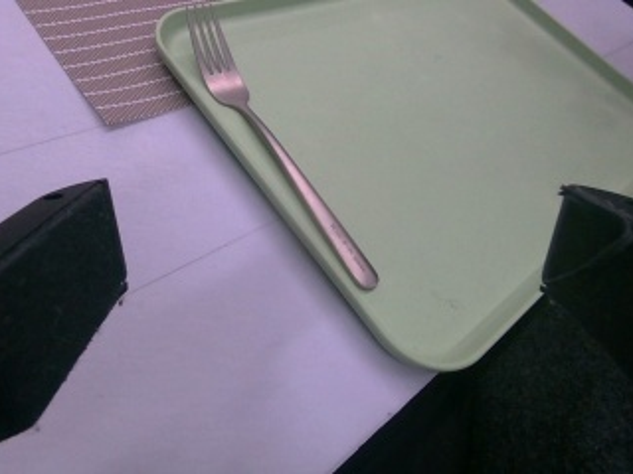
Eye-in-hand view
Along the camera's viewing axis, the point at (x=618, y=34) is 484mm out.
From the viewpoint of this photo, the point at (x=36, y=342) is 63mm away.
Measured from the camera, the farther of the point at (x=291, y=291) and the point at (x=93, y=70) is the point at (x=93, y=70).
The estimated depth of the point at (x=392, y=85) from the camera is 308mm.
The point at (x=511, y=184) has a depth from the camera of 290mm.
The point at (x=273, y=437) has a depth from the camera of 168mm.
